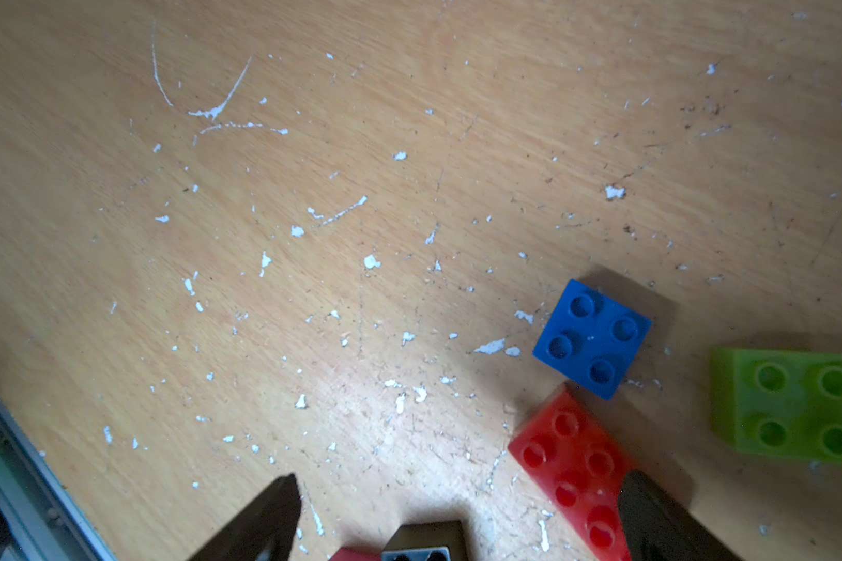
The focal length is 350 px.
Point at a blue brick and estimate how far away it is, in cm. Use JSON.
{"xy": [594, 334], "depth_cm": 12.8}
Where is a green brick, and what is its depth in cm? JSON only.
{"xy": [783, 395], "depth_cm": 11.1}
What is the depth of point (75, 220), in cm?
25.0
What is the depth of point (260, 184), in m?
0.203
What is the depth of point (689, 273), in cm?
13.8
